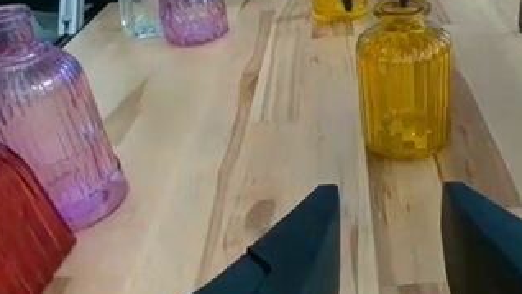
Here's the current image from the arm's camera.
If I flick the pink ribbed vase at 27,94 sideways toward whichever left-or-right border of the image is closest, does it go left or right?
=> left
If the camera swivels sideways, in which direction, right or left, does the pink ribbed vase at 27,94 get centred before it is lost?
=> left
